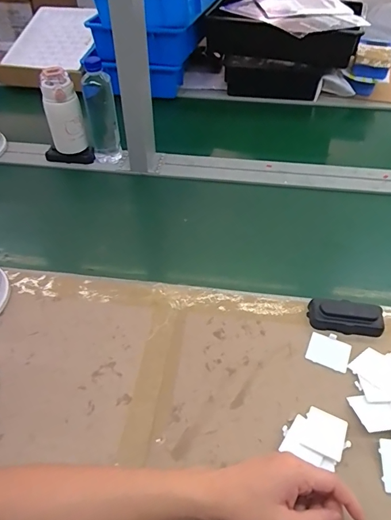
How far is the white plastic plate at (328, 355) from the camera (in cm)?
55.4
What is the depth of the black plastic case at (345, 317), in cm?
58.0
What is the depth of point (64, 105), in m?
0.770
